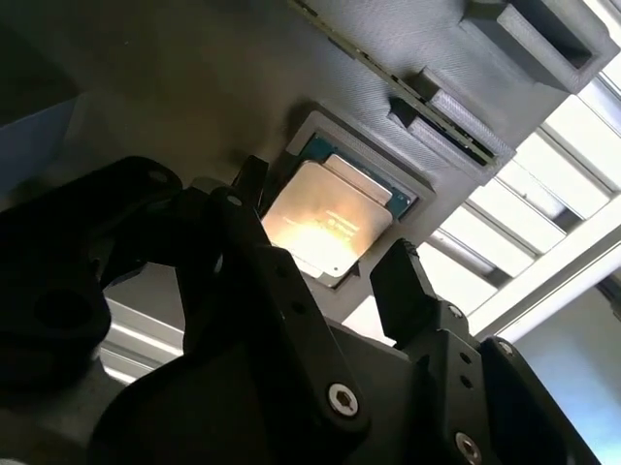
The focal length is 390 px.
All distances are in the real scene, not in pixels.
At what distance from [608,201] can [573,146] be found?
36 millimetres

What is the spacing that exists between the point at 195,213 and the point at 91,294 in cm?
4.4

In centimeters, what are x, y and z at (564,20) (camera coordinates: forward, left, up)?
(10.3, -6.9, 5.7)

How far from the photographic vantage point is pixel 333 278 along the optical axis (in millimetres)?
167

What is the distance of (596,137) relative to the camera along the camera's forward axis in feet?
0.50

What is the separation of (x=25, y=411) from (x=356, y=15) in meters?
0.13

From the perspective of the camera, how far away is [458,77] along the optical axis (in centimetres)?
13.2

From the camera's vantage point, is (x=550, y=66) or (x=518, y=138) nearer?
(x=550, y=66)

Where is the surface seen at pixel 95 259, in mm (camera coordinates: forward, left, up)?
(77, 43, -6)

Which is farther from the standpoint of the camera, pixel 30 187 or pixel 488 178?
pixel 30 187

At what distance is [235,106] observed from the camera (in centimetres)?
13.7

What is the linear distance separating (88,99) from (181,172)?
0.04m

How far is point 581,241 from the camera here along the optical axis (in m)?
0.18

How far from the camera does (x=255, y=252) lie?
3.49 inches

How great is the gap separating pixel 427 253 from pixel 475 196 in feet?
0.11

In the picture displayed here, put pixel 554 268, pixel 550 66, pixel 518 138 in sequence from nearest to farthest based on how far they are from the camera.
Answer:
pixel 550 66
pixel 518 138
pixel 554 268

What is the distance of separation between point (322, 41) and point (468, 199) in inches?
3.55

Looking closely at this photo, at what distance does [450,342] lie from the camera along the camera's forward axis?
3.76 inches

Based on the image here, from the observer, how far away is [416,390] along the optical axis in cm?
8.4

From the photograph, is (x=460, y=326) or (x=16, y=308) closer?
(x=16, y=308)

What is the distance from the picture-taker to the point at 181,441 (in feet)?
0.18

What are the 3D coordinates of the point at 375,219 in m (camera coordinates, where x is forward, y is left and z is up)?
(0.146, -0.025, 0.005)

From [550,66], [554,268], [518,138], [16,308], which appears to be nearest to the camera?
[16,308]
